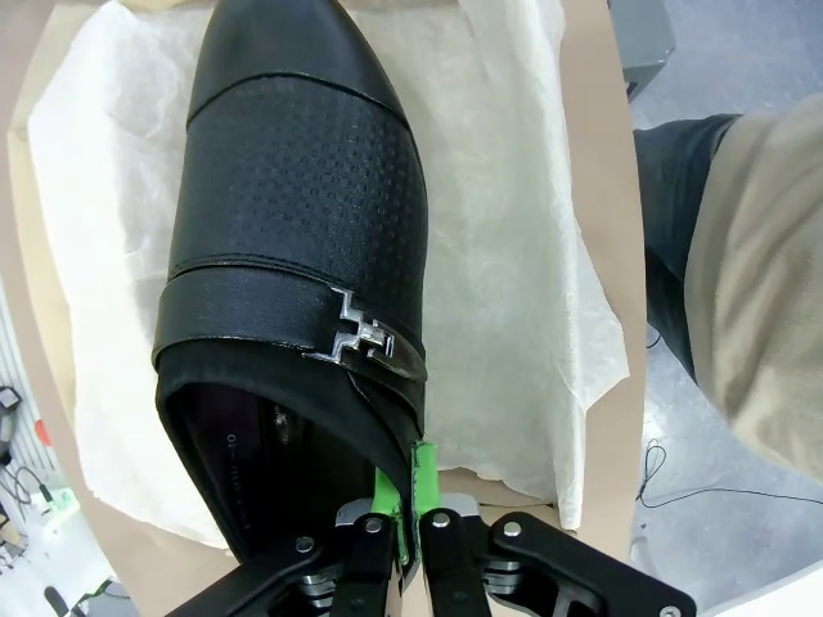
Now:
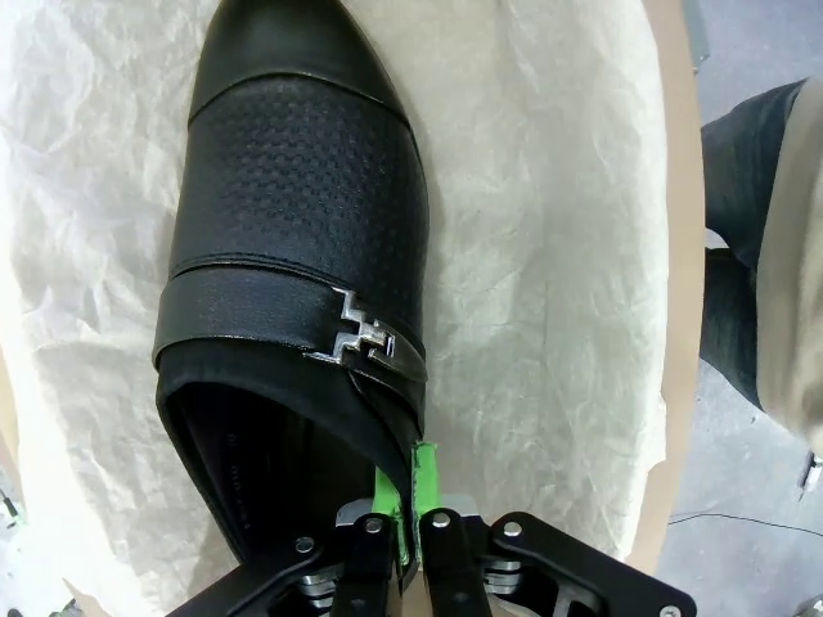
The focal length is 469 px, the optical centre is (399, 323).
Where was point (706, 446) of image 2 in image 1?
[705, 422]
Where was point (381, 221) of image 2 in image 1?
on the gripper
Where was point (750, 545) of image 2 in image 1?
[756, 519]
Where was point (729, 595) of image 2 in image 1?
[739, 571]
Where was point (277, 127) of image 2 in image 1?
moved
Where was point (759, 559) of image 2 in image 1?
[766, 533]
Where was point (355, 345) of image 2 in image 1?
moved
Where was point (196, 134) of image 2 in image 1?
on the gripper
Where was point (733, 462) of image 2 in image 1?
[732, 436]
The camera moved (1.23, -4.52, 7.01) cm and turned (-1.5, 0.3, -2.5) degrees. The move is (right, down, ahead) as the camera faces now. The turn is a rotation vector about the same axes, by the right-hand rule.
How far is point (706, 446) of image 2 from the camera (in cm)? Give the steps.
Match in image 1: (705, 422)
Lens distortion: too large to triangulate
Depth ~ 104.5 cm
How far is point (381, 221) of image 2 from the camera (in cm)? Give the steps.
Match in image 1: it moves with the camera, so can't triangulate
Depth ~ 11.7 cm
